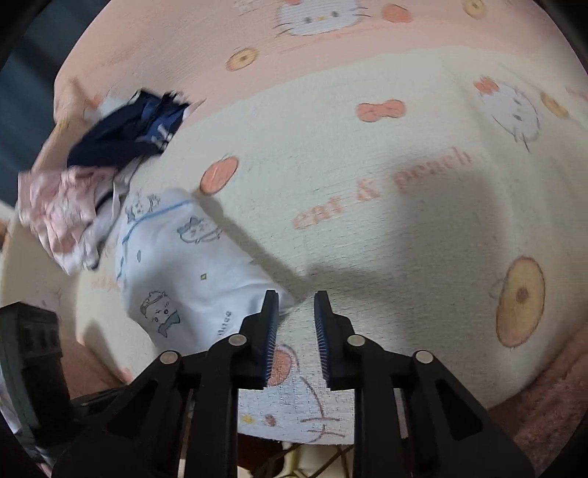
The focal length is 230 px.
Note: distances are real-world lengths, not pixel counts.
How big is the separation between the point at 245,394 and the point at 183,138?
365mm

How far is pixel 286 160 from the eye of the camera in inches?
8.07

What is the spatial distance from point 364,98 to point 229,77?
283 mm

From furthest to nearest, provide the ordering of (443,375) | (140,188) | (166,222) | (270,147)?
(140,188), (270,147), (166,222), (443,375)

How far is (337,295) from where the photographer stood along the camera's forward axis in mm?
145

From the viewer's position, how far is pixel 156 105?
0.342m

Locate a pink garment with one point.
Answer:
(62, 209)

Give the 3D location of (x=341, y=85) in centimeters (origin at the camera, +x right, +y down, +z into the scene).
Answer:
(5.8, -19.1, 22.2)

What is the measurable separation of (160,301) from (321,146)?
194 mm

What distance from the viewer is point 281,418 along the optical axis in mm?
125

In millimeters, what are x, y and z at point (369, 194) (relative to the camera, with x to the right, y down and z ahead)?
(57, -37, 162)

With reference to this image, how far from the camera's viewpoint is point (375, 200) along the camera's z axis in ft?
0.519

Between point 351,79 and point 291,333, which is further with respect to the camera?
point 351,79

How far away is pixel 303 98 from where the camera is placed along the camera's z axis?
0.235 meters

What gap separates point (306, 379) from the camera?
13.2cm

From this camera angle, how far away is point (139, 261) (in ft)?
0.515

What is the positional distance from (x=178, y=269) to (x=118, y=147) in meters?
0.290

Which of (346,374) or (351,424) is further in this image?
(351,424)
